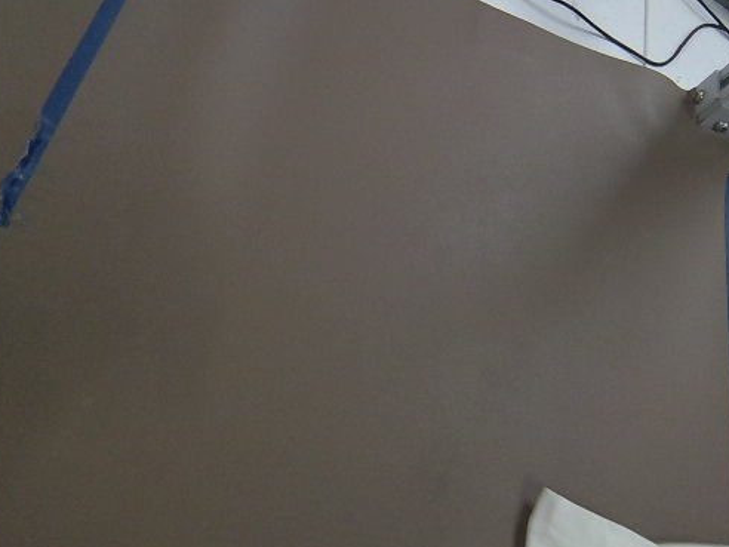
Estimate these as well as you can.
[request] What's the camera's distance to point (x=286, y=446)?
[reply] 30.0 cm
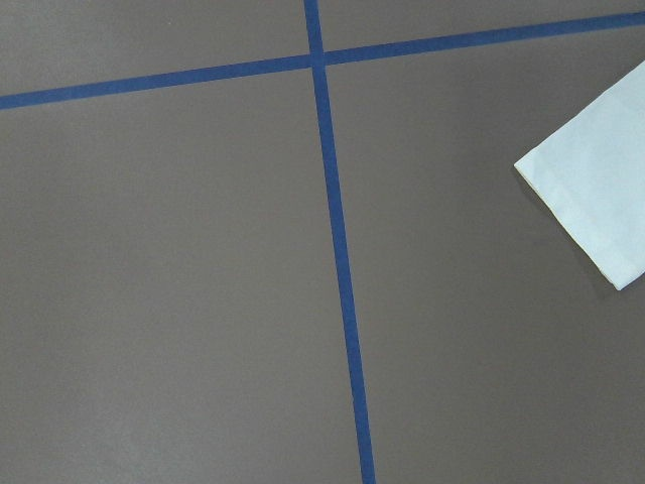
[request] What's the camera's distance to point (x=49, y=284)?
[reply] 35.5 cm
